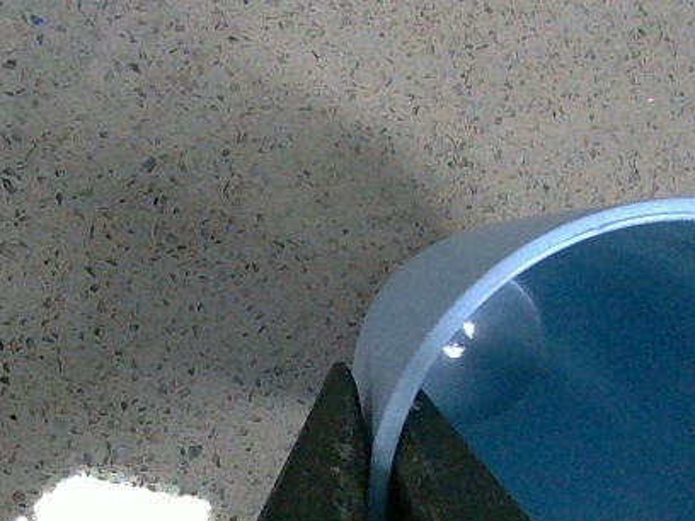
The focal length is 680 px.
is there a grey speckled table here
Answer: Yes
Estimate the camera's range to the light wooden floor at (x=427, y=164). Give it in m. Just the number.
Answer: Can't see any light wooden floor
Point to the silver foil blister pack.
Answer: Can't see any silver foil blister pack
